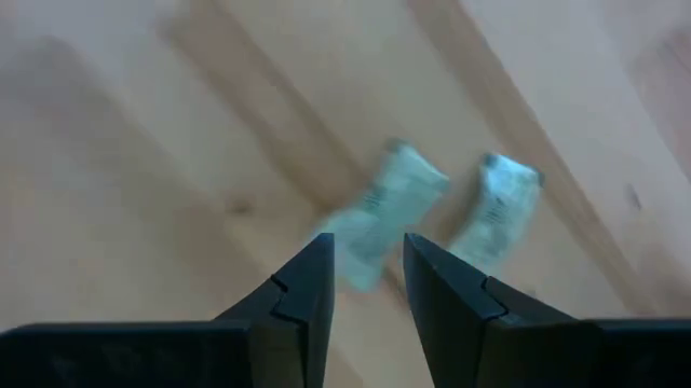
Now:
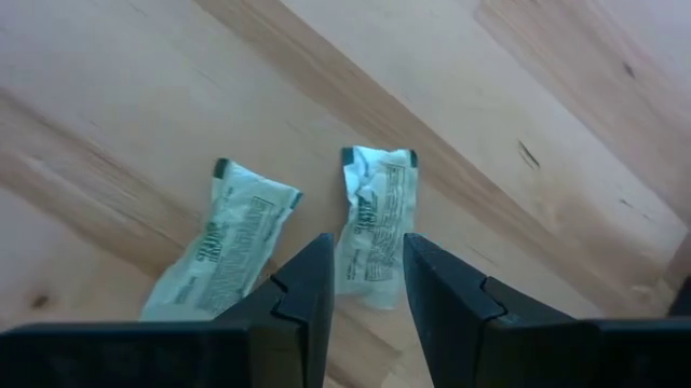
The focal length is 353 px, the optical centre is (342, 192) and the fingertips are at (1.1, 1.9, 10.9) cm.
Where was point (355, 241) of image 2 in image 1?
[478, 229]
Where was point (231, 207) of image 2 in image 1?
[398, 178]
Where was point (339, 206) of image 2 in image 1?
[473, 198]
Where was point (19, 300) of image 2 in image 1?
[227, 203]
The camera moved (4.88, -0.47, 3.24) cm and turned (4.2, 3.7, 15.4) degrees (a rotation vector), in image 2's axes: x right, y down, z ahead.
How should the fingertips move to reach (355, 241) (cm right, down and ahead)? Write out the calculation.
In image 1: (478, 229)
Lens distortion: small
Without the rotation = (478, 229) rotated by (-4.2, -3.7, -15.4) degrees = (462, 220)
Disparity in x = 462 - 355 = 107 px
Pixels from centre = 462 - 342 = 120 px
Depth = (focal length × move right - pixels from centre × move ahead) / disparity = (353 × 4.88 - 120 × 3.24) / 107 = (1722.64 - 388.8) / 107 = 1333.84 / 107 = 12.5 cm
Right of the camera = (x - centre x) × depth / focal length = (355 - 342) × 12.5 / 353 = 0.5 cm
Down from the camera = (y - centre y) × depth / focal length = (241 - 192) × 12.5 / 353 = 1.7 cm
Offset = (right, down, depth) - fingertips = (0.5, 1.7, 12.5) - (1.1, 1.9, 10.9) = (-0.6, -0.2, 1.6) cm
If I closed now, would that point be between the fingertips? maybe
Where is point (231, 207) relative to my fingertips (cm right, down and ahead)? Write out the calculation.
In image 1: (398, 178)
Lens distortion: small
Without the rotation = (398, 178) rotated by (-4.2, -3.7, -15.4) degrees = (373, 192)
Disparity in x = 373 - 231 = 142 px
Pixels from centre = 373 - 342 = 31 px
Depth = (focal length × move right - pixels from centre × move ahead) / disparity = (353 × 4.88 - 31 × 3.24) / 142 = (1722.64 - 100.44) / 142 = 1622.2 / 142 = 11.4 cm
Right of the camera = (x - centre x) × depth / focal length = (231 - 342) × 11.4 / 353 = -3.6 cm
Down from the camera = (y - centre y) × depth / focal length = (207 - 192) × 11.4 / 353 = 0.5 cm
Offset = (right, down, depth) - fingertips = (-3.6, 0.5, 11.4) - (1.1, 1.9, 10.9) = (-4.7, -1.4, 0.5) cm
If I closed now, would that point be between the fingertips? maybe
